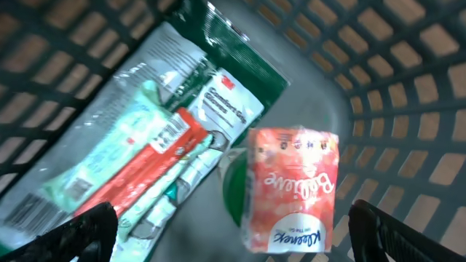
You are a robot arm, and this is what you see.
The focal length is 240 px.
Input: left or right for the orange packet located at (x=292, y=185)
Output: Right
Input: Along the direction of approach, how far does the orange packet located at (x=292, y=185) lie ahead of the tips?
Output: Approximately 40 millimetres
